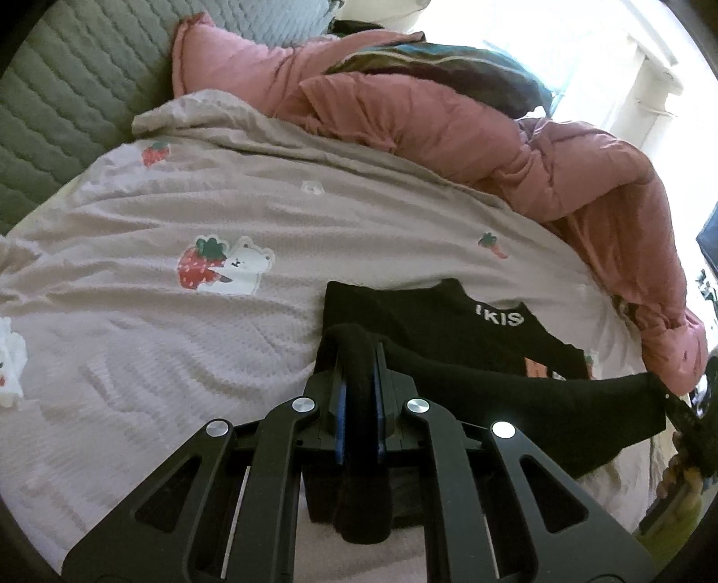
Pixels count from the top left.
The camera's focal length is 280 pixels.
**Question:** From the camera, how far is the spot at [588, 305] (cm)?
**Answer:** It's about 45.4 centimeters away.

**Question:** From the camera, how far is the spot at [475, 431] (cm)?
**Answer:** It's about 6.8 centimeters away.

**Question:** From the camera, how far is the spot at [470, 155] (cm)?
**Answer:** It's about 45.5 centimeters away.

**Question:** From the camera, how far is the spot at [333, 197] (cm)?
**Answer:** It's about 38.5 centimeters away.

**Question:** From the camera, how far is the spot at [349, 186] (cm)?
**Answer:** It's about 40.8 centimeters away.

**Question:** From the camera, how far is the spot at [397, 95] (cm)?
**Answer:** It's about 39.3 centimeters away.

